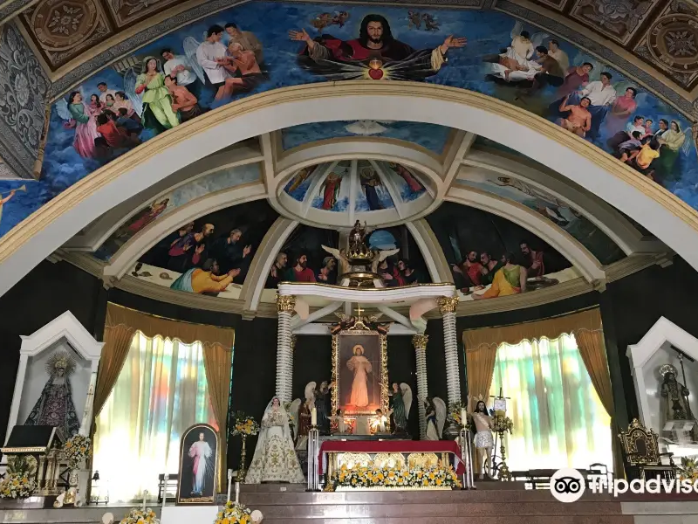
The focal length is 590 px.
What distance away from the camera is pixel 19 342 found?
10.8 meters

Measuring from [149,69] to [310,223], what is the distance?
6958 mm

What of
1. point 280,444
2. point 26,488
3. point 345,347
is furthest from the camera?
point 345,347

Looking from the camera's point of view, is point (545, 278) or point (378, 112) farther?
point (545, 278)

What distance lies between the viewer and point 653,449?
427 inches

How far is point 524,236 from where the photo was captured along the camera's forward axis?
14.8 m

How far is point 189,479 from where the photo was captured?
6.52 m

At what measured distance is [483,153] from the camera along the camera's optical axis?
40.7ft

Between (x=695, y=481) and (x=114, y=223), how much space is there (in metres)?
11.2

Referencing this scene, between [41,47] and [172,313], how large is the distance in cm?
774

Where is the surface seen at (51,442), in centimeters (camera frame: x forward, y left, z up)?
(946, 473, -286)

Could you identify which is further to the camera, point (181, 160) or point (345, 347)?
point (345, 347)

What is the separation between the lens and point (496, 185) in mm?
13390

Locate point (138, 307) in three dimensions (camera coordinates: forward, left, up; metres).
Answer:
(13.90, 4.92, -1.07)

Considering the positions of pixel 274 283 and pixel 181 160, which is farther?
pixel 274 283

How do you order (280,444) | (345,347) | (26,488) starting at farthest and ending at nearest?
(345,347)
(280,444)
(26,488)

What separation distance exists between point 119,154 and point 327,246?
26.3 ft

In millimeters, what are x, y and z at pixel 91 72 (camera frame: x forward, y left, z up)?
(8645, 3740, 2753)

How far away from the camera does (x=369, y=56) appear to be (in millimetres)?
9435

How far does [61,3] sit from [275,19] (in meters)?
2.90

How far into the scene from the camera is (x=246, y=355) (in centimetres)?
1533

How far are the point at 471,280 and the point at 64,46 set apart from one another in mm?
11026

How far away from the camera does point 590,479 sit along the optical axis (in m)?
11.8
